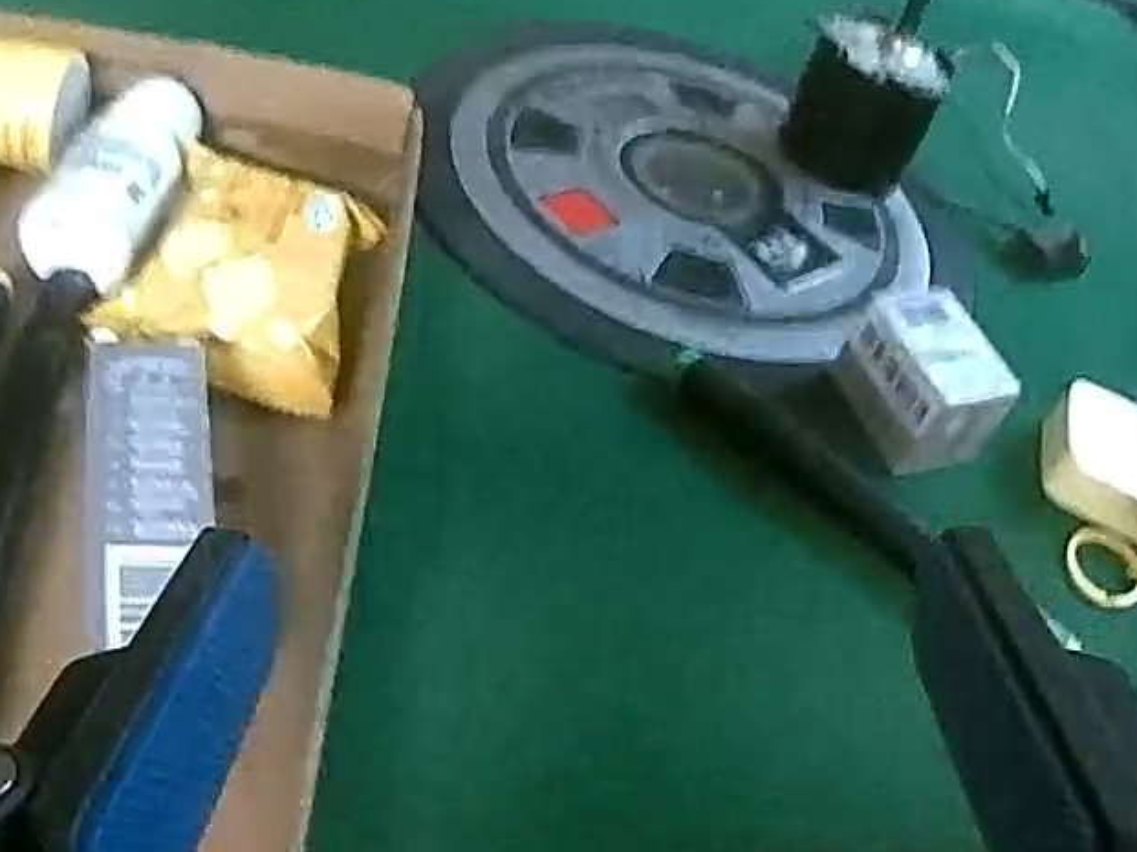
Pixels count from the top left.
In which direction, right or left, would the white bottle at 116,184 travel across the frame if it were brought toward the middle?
right

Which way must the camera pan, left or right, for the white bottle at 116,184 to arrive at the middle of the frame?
left

